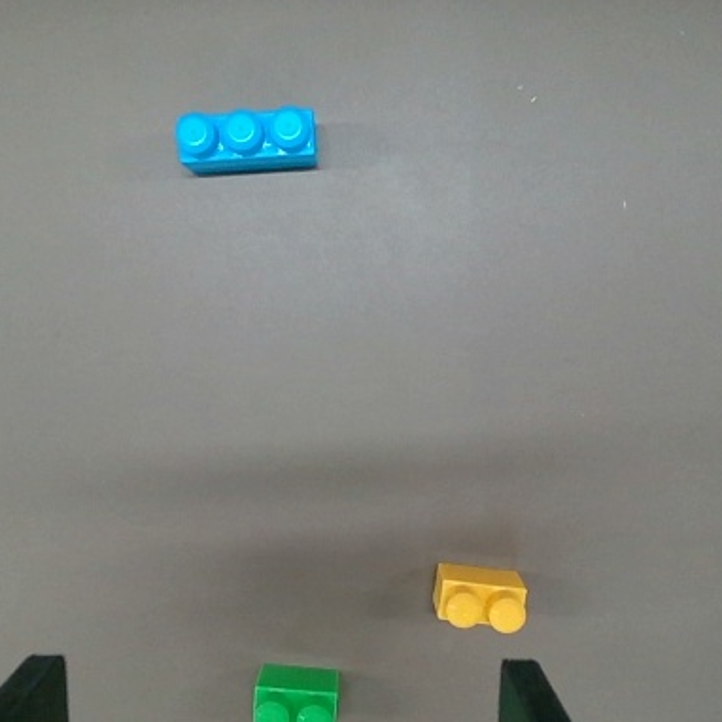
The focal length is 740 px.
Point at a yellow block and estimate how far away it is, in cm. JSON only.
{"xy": [471, 596], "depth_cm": 52.6}
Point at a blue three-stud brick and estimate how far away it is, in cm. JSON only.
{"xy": [233, 142], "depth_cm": 48.2}
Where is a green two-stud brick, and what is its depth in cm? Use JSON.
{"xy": [295, 696], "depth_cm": 55.1}
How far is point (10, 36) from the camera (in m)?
0.53
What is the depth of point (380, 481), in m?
0.56
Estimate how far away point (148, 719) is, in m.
0.59
